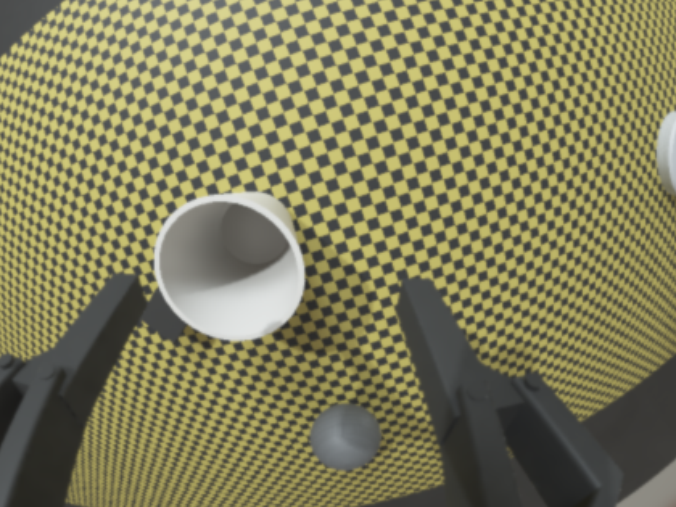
**Question:** Find the distance between the ball at pixel (345, 436) and the camera.
**Answer:** around 25.1 cm

**Question:** Which is nearer to us in this shot, the spot at pixel (295, 243) or the cube at pixel (163, 317)?
**Answer:** the spot at pixel (295, 243)

**Question:** What is the distance between the cup at pixel (230, 264) and the cube at pixel (163, 317), measured point to point?
**Answer:** around 6.6 cm

**Question:** The spot at pixel (21, 23) vs the cup at pixel (230, 264), which is nearer the lens?
**Answer:** the cup at pixel (230, 264)

**Question:** what is distance of the spot at pixel (166, 84) to the camera
**Answer:** around 20.7 cm

